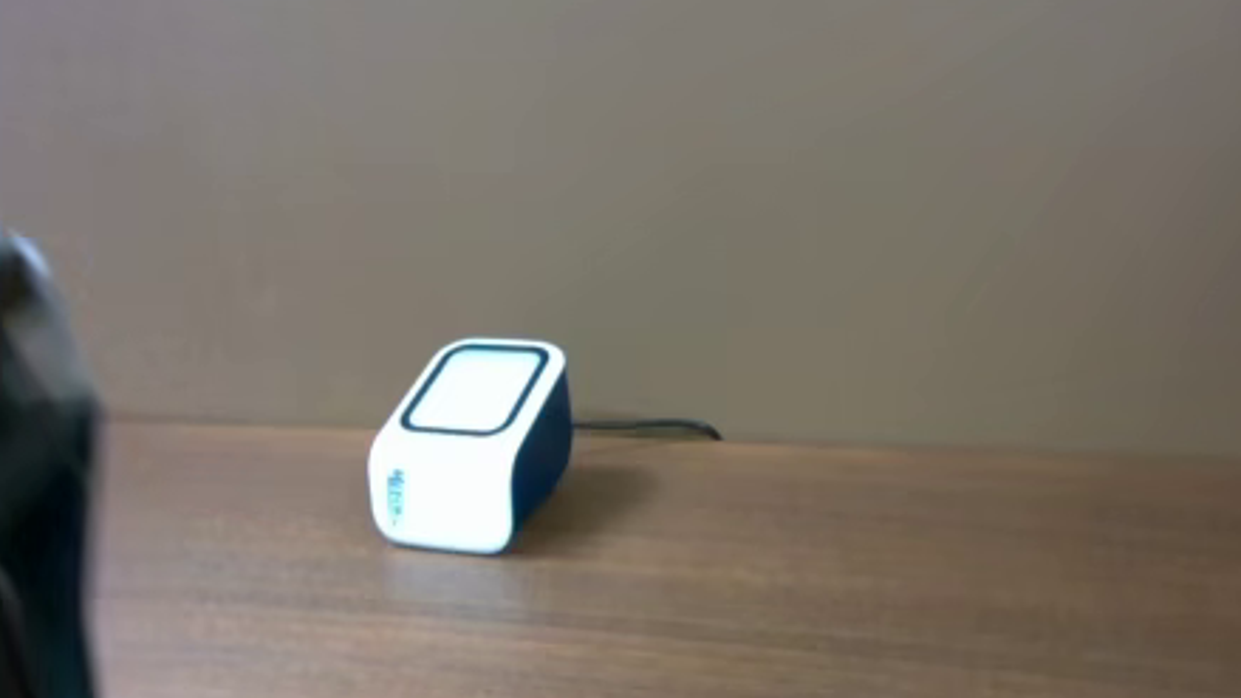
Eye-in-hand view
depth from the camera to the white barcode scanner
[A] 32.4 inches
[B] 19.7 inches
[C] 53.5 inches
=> B
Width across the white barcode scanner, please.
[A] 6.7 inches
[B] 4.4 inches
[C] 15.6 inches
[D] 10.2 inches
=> B
